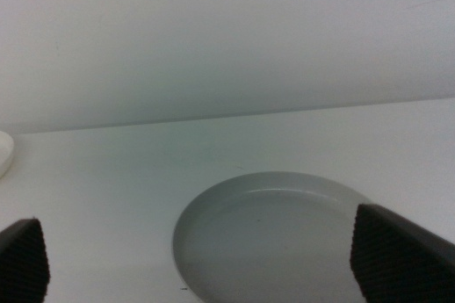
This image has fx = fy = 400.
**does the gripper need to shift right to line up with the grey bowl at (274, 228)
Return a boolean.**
True

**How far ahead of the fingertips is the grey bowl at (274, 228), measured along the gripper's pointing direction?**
Approx. 0.224 m.

